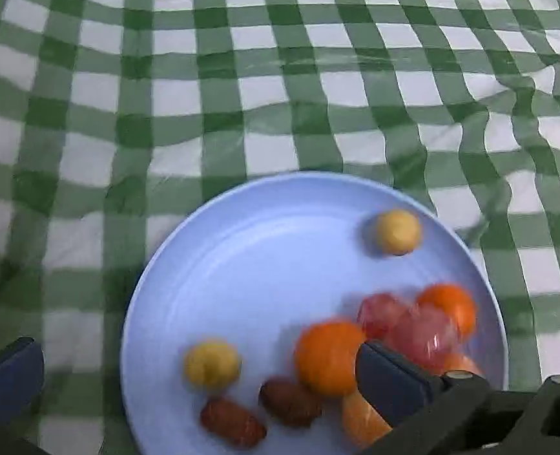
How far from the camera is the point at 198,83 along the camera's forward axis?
1.091ft

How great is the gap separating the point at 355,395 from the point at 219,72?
243mm

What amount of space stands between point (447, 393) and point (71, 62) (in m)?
0.321

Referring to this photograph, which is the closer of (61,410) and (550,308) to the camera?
(61,410)

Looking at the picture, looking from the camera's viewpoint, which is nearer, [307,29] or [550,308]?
[550,308]

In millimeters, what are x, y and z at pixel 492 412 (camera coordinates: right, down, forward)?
(44, 37, 86)

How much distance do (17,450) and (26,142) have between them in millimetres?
241

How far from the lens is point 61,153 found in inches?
10.71

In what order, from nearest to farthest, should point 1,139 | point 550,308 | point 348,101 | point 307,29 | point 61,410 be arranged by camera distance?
point 61,410
point 1,139
point 550,308
point 348,101
point 307,29

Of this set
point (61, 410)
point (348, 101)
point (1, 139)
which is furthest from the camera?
point (348, 101)

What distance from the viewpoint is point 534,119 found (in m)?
0.344

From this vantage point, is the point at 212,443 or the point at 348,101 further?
the point at 348,101

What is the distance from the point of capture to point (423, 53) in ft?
1.205

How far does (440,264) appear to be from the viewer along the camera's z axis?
0.870ft

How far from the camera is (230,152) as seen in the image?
12.02 inches

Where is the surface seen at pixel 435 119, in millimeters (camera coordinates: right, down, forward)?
(117, -78, 336)

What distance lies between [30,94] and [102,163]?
0.225 feet

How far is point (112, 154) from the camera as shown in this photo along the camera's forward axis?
292 millimetres

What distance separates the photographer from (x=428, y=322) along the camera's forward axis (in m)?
0.216

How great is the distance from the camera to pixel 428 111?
13.36 inches

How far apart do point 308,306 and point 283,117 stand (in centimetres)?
13.6

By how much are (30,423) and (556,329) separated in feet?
1.002

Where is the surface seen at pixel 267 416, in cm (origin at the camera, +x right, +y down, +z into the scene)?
(-0.4, 9.3, 22.6)
